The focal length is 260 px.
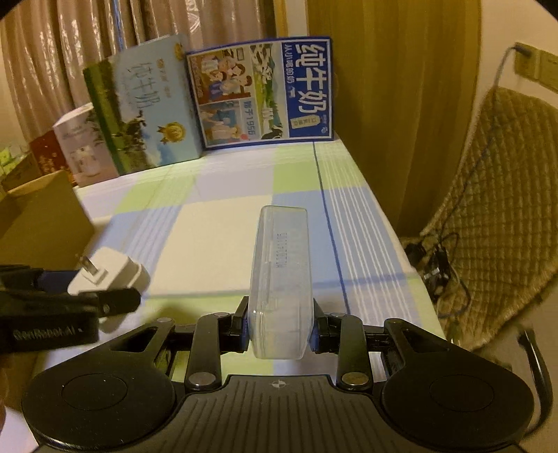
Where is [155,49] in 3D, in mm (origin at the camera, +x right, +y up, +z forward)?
(-222, 347, 337)

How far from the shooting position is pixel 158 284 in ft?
0.955

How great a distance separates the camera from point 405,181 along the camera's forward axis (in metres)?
0.732

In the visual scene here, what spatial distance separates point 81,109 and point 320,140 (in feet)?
1.811

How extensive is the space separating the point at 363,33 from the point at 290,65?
22.3 cm

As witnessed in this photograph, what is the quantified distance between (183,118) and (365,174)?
0.507 meters

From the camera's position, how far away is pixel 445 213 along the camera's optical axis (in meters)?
0.681

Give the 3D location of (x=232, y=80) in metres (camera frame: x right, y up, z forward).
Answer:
(-0.090, 0.314, 0.435)

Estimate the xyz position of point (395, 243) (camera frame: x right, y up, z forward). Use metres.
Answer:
(0.146, -0.003, 0.304)

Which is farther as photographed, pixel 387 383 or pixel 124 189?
pixel 124 189

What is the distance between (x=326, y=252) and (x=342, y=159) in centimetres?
24.0

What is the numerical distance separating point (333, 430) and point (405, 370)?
2.7cm

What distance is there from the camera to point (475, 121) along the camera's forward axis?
0.495 meters

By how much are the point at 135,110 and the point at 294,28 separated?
50.3 cm

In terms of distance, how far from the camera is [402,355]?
63mm

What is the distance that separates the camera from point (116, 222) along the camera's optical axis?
391 mm

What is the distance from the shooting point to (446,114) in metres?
0.575

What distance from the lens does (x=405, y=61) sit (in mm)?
475

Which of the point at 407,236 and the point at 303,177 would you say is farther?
the point at 407,236

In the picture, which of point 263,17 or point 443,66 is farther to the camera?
point 263,17

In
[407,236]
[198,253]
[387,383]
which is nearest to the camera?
[387,383]

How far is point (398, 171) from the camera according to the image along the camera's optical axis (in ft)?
2.311

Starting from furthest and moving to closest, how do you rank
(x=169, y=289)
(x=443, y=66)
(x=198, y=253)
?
(x=443, y=66), (x=198, y=253), (x=169, y=289)
